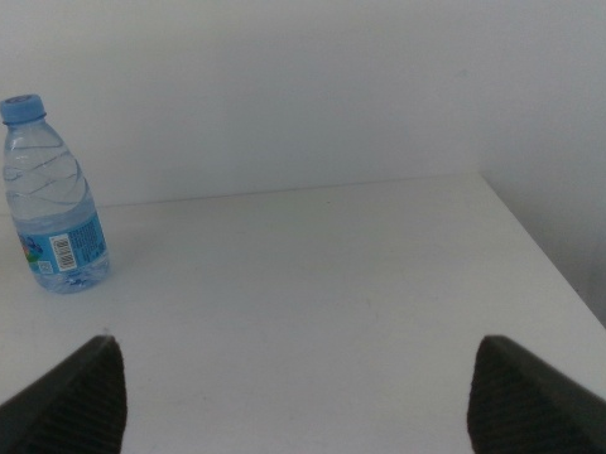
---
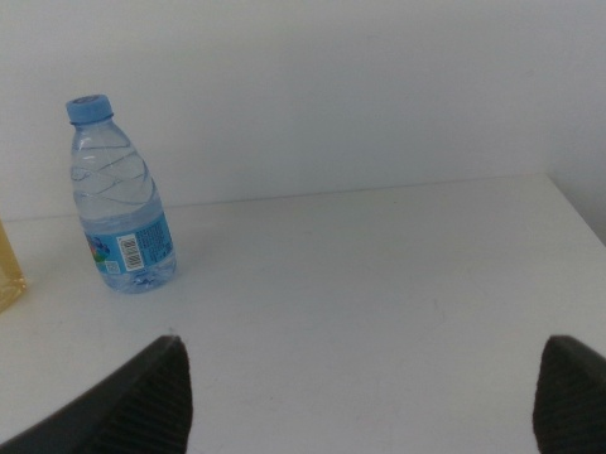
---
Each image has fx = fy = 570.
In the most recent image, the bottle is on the left.
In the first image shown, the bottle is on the left.
